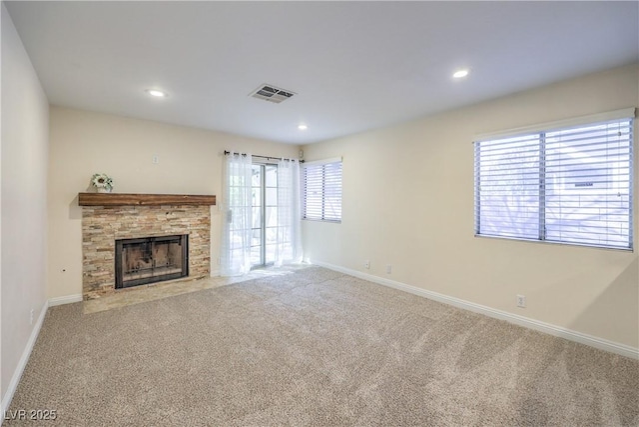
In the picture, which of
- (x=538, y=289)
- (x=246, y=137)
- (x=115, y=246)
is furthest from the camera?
(x=246, y=137)

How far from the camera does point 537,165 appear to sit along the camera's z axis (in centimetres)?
298

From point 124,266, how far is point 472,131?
16.5 ft

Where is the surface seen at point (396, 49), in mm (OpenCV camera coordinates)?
(604, -1279, 2246)

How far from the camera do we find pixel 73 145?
370cm

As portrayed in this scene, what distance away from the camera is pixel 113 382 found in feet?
6.78

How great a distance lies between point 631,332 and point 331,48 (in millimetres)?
3463

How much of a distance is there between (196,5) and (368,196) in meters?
3.50

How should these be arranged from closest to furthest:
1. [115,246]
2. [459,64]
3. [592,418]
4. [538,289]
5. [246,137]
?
[592,418] < [459,64] < [538,289] < [115,246] < [246,137]

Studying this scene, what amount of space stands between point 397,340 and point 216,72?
3.02 meters

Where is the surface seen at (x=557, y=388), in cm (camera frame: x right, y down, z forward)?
(170, 125, 205)

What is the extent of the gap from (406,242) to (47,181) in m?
4.68

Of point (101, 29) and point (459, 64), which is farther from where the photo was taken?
point (459, 64)

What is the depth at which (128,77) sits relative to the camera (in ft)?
9.04

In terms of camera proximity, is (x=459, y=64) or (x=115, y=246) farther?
(x=115, y=246)

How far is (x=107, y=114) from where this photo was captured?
392 cm

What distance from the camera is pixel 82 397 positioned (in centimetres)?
191

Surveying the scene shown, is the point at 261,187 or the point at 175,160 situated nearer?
the point at 175,160

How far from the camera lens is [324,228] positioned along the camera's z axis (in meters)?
5.59

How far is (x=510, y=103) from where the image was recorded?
3129 millimetres

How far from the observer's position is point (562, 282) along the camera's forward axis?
9.23 ft

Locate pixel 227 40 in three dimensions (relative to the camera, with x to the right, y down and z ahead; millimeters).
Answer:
(-686, -1282, 2135)

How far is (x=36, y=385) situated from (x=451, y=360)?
10.2 feet
